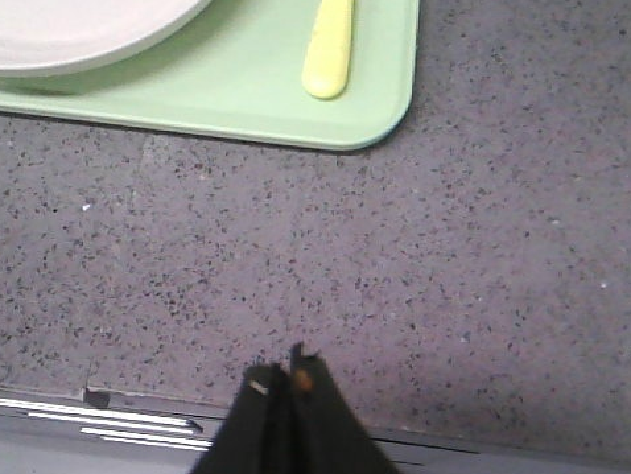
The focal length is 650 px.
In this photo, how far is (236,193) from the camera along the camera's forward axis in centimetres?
30.6

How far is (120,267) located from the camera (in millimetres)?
291

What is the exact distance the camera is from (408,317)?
28.6 centimetres

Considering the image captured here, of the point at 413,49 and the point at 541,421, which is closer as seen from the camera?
the point at 541,421

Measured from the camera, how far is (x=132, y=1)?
34.3cm

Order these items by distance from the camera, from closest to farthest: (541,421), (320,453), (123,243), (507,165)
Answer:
1. (320,453)
2. (541,421)
3. (123,243)
4. (507,165)

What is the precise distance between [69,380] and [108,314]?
0.104ft

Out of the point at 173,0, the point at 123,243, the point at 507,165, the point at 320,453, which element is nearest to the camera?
the point at 320,453

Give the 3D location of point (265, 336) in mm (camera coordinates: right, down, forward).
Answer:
(-22, 43, 281)

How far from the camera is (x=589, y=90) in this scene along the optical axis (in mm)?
332

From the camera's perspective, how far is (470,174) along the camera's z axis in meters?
0.313

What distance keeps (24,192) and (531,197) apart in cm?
23.8

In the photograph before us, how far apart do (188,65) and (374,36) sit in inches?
3.82

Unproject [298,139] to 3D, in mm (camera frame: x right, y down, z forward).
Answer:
(-8, -46, 309)

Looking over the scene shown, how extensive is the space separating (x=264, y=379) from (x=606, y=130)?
0.899 ft

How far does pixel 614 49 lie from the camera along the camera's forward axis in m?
0.342

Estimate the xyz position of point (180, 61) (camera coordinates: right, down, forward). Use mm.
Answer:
(-70, -90, 331)

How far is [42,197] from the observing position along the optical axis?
0.303 m

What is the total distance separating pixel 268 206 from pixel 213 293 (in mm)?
49

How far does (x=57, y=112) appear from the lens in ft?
1.032

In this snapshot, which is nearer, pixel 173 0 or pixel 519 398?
pixel 519 398

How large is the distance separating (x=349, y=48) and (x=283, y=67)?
0.116 feet

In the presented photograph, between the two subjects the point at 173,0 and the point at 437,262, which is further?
the point at 173,0
